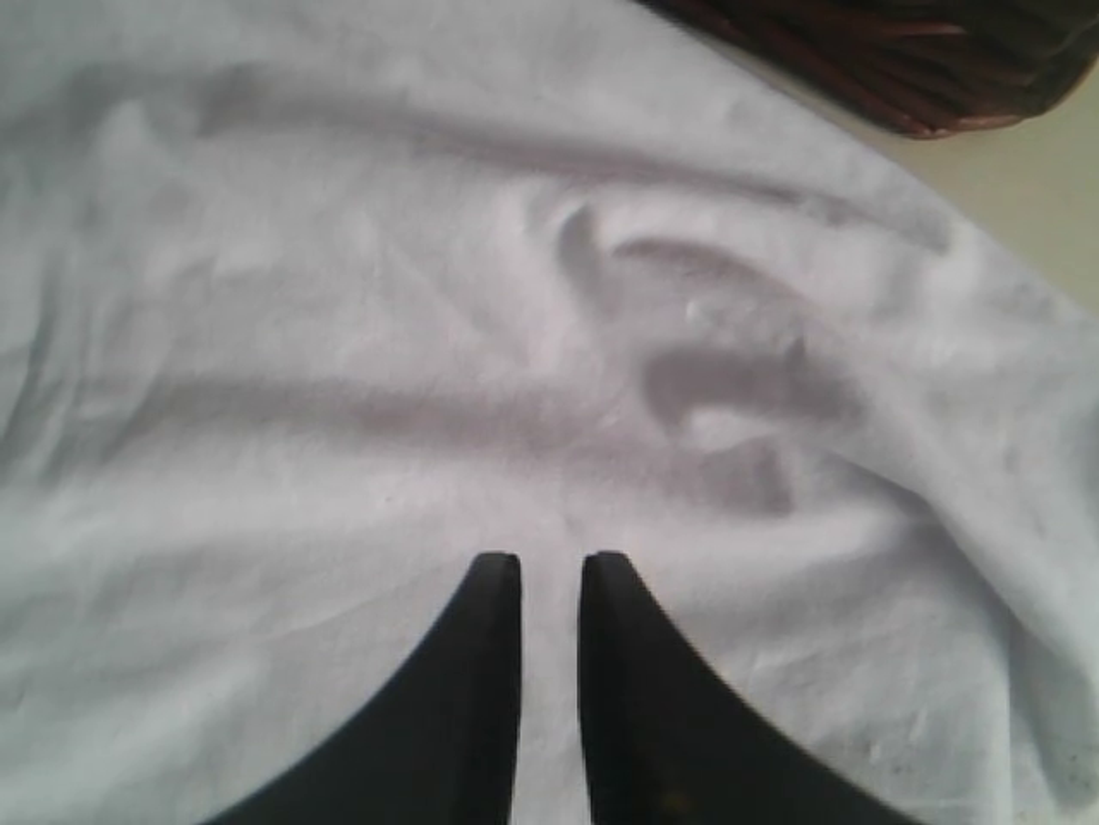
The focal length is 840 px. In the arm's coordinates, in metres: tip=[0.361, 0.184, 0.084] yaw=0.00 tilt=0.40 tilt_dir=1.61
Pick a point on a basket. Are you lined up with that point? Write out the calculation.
Basket: at (924, 67)
Going straight down, the gripper lands at: (543, 522)
Error right in the picture ~ 0.090 m
Error up in the picture ~ 0.112 m
Picture right, in the arm's axes = (cos(yaw), sin(yaw)) = (cos(0.00), sin(0.00)) = (1.000, 0.000)
Picture up, in the arm's axes = (-sin(yaw), cos(yaw)) = (0.000, 1.000)
Move = error right * picture right + error up * picture up = 0.090 * (1.000, 0.000) + 0.112 * (0.000, 1.000) = (0.090, 0.112) m
Target = tip + move = (0.361, 0.184) + (0.090, 0.112) = (0.451, 0.296) m
Distance to move = sqrt(0.090**2 + 0.112**2) = 0.144 m
Lined up (within 0.02 m)? 0.144 >= 0.02, so no
